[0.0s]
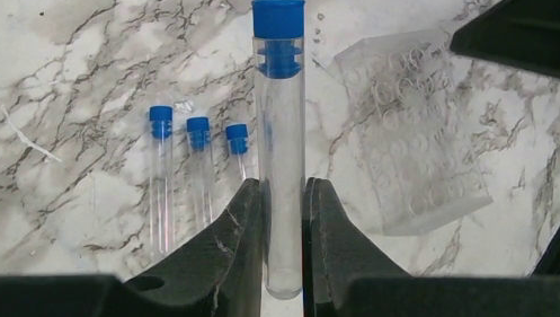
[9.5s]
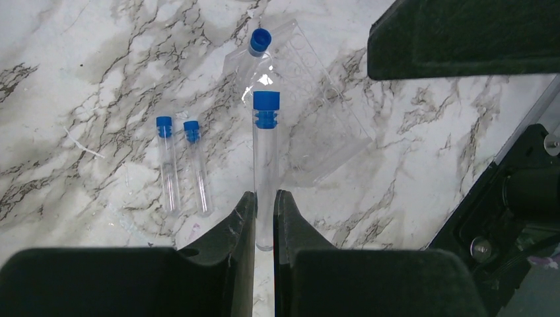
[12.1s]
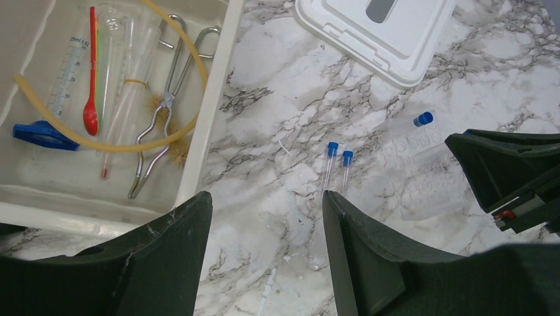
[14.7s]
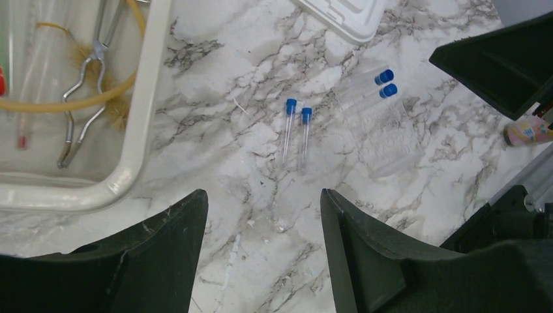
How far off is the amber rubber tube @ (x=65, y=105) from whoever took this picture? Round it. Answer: about 23 centimetres
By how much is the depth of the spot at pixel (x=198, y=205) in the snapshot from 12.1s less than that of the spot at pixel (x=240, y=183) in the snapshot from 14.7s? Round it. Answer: 20 centimetres
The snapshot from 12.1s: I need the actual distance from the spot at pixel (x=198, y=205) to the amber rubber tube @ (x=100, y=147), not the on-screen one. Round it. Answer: about 21 centimetres
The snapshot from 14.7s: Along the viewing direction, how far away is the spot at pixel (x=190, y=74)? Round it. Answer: about 31 centimetres
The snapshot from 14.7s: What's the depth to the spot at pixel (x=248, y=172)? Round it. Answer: about 32 centimetres
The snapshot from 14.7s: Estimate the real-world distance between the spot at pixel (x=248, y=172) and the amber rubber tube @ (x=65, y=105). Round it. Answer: about 18 centimetres
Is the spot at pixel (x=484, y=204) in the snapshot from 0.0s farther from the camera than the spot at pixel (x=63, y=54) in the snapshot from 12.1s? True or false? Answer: true
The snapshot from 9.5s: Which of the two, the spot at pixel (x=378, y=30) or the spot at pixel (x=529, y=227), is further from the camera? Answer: the spot at pixel (x=529, y=227)
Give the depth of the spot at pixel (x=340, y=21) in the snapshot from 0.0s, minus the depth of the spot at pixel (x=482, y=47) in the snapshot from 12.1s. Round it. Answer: -12 centimetres
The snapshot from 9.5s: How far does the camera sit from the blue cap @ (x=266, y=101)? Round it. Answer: about 13 centimetres
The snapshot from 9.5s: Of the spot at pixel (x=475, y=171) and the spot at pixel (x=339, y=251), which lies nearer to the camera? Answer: the spot at pixel (x=339, y=251)
